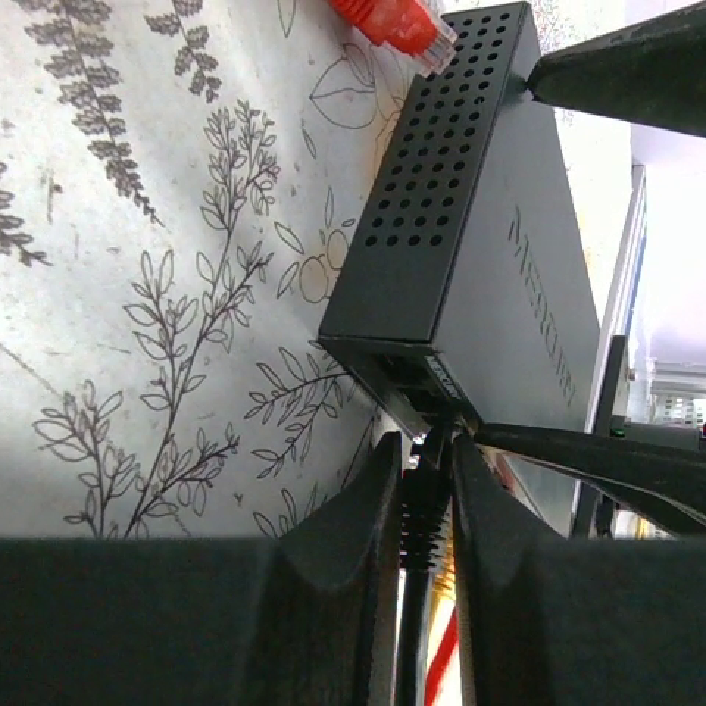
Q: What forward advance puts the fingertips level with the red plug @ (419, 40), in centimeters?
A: approx. 5.5 centimeters
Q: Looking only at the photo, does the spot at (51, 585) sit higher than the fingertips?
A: no
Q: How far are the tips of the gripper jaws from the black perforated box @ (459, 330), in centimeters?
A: approx. 3.3 centimeters
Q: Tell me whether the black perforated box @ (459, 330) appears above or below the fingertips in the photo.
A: above
